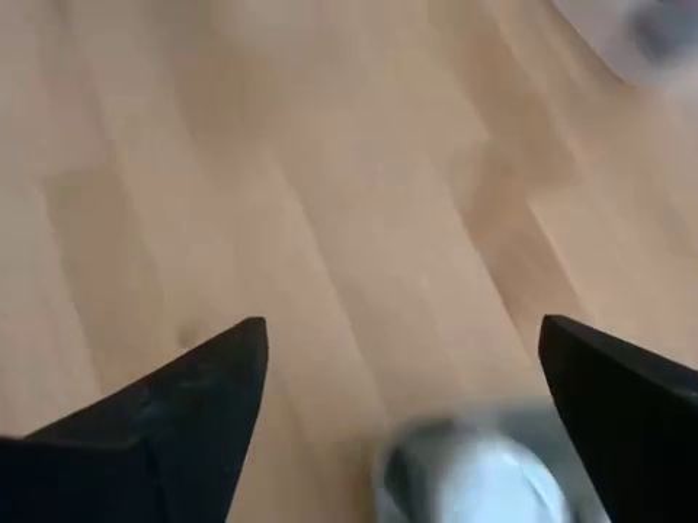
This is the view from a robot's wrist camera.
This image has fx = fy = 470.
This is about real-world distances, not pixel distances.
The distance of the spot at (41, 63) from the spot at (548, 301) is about 0.369 metres.
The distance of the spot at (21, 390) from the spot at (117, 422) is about 0.259 metres.
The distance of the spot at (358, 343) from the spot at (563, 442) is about 0.129 metres.
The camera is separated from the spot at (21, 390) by 0.268 metres.
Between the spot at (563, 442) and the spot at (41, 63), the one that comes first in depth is the spot at (563, 442).
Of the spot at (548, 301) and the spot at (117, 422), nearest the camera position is the spot at (117, 422).
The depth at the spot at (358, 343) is 0.283 metres.
